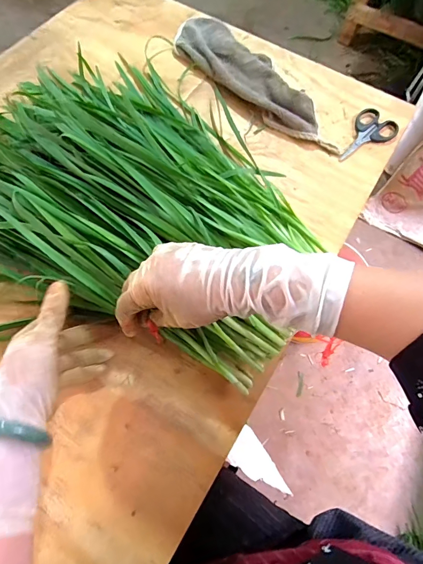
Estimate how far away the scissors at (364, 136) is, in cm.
53.1
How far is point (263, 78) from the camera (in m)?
0.545
